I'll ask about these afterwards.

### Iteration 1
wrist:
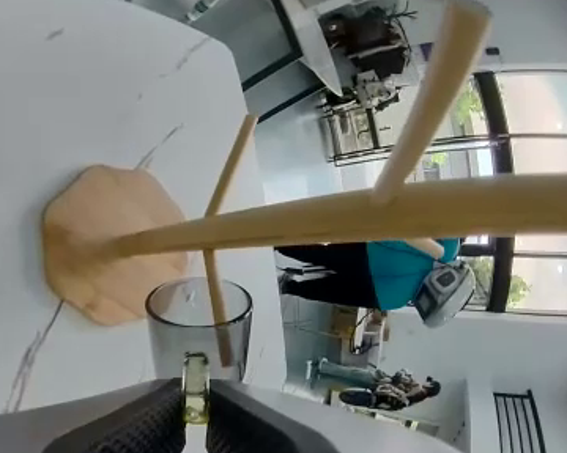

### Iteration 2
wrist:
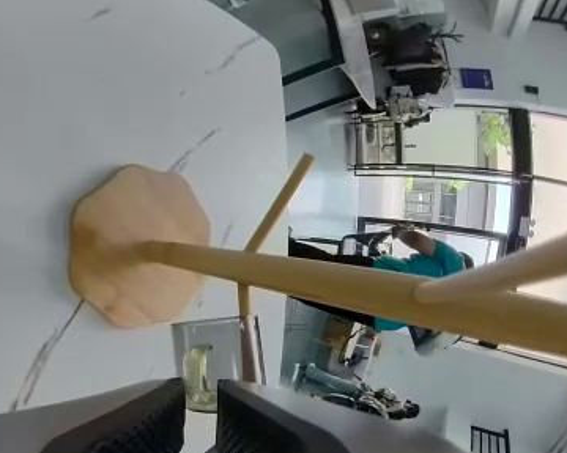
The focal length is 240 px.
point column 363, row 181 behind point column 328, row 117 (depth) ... 1.06 m.
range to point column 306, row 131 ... 2.53 m.
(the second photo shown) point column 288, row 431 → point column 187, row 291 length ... 0.21 m.
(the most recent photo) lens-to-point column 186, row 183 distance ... 0.24 m.
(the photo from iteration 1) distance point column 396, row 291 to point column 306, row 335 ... 1.68 m.
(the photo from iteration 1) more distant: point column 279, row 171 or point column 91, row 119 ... Point column 279, row 171.
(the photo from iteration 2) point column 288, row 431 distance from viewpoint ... 0.06 m.
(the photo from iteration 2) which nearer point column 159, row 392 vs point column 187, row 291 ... Point column 159, row 392.
